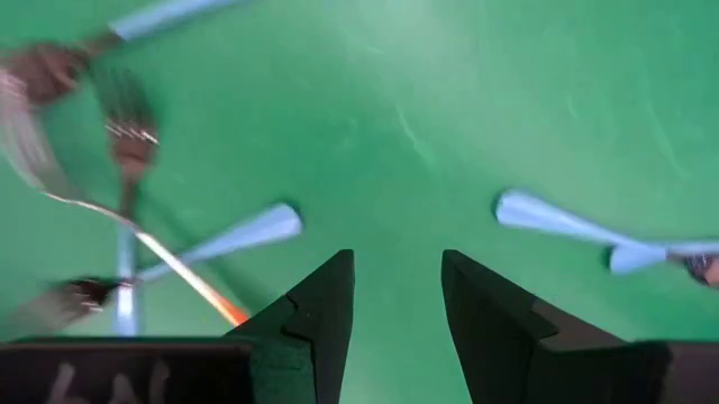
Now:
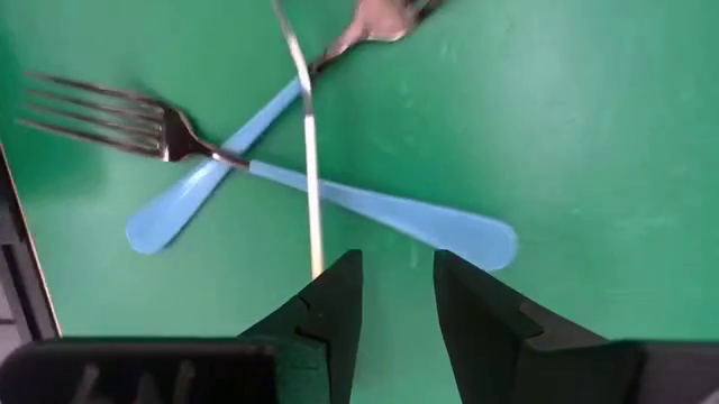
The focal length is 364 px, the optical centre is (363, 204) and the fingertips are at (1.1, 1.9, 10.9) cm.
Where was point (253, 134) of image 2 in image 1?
[127, 264]
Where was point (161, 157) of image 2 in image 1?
[91, 315]
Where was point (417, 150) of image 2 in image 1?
[211, 201]
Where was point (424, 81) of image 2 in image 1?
[187, 169]
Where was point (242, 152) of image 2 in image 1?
[131, 274]
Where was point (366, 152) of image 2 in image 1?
[190, 224]
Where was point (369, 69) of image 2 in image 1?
[155, 186]
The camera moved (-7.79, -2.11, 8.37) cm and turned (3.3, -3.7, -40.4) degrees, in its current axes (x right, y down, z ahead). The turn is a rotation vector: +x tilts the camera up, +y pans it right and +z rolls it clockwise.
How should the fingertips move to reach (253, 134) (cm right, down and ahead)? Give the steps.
Match in image 1: (127, 264)
Lens distortion: small
Corrected for the turn = (127, 264) rotated by (-3.3, 3.7, 40.4) degrees = (168, 128)
Disparity in x = 168 - 253 = -85 px
Pixels from centre = 168 - 363 = -195 px
Depth = (focal length × move right - pixels from centre × move ahead) / disparity = (364 × (-7.79) - (-195) × 8.37) / (-85) = (-2835.56 - (-1632.15)) / (-85) = -1203.41 / (-85) = 14.2 cm
Right of the camera = (x - centre x) × depth / focal length = (253 - 363) × 14.2 / 364 = -4.3 cm
Down from the camera = (y - centre y) × depth / focal length = (134 - 204) × 14.2 / 364 = -2.7 cm
Offset = (right, down, depth) - fingertips = (-4.3, -2.7, 14.2) - (1.1, 1.9, 10.9) = (-5.4, -4.6, 3.3) cm
Between the fingers? no
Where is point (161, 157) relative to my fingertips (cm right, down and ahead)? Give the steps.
Match in image 1: (91, 315)
Lens distortion: too large to triangulate
Depth ≈ 14.8 cm
Right of the camera = (x - centre x) × depth / focal length = (161 - 363) × 14.8 / 364 = -8.2 cm
Down from the camera = (y - centre y) × depth / focal length = (157 - 204) × 14.8 / 364 = -1.9 cm
Offset = (right, down, depth) - fingertips = (-8.2, -1.9, 14.8) - (1.1, 1.9, 10.9) = (-9.3, -3.8, 3.9) cm
Between the fingers? no
